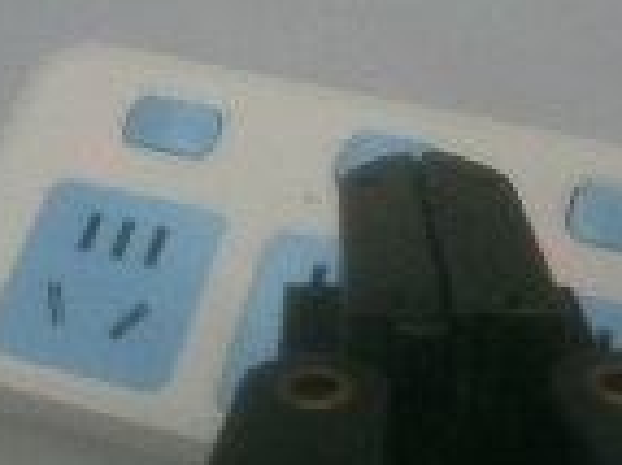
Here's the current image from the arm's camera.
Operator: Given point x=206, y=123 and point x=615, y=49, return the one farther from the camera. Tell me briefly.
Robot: point x=615, y=49
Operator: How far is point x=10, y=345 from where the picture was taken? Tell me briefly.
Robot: 16.2 cm.
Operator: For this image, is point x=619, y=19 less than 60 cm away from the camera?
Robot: yes
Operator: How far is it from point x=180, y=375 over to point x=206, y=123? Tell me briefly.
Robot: My estimate is 4.9 cm.
